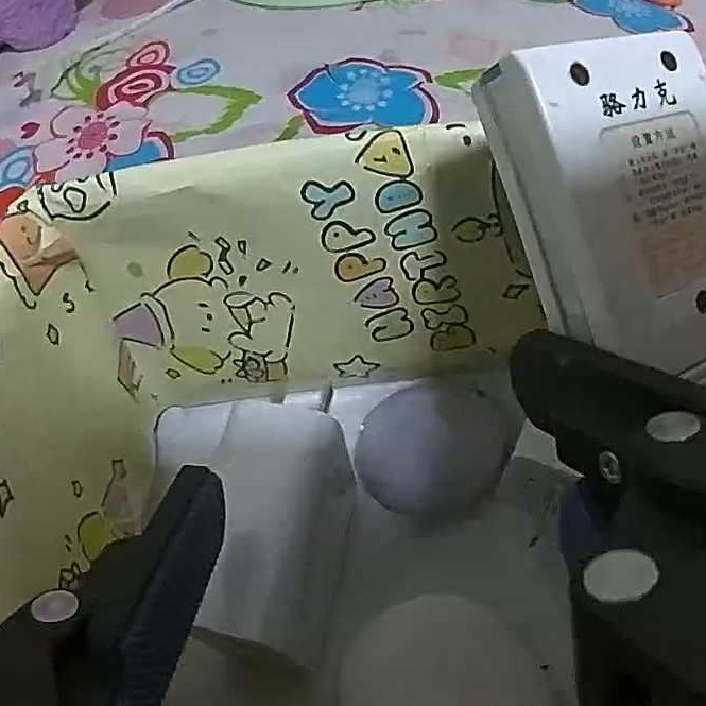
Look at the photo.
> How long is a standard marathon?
about 42.2 kilometres
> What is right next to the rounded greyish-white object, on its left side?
a white block-like object
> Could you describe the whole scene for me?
A black two-fingered gripper reaches toward some plain white objects, one blocky and others rounded. Behind them is pale yellow paper or card printed with cartoon drawings and birthday lettering, and a white device with Chinese writing stands at the right. A colourful flower-patterned cloth fills the background.
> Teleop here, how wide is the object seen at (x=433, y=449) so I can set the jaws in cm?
4.3
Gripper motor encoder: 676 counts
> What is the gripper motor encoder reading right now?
The gripper motor encoder reads 676 counts.
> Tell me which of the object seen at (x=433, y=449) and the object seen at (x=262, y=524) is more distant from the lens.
object seen at (x=433, y=449)
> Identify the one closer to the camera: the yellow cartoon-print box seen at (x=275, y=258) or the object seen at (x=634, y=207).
object seen at (x=634, y=207)
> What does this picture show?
A black gripper is poised over white objects in front of a yellow cartoon-printed surface, with a floral cloth behind.
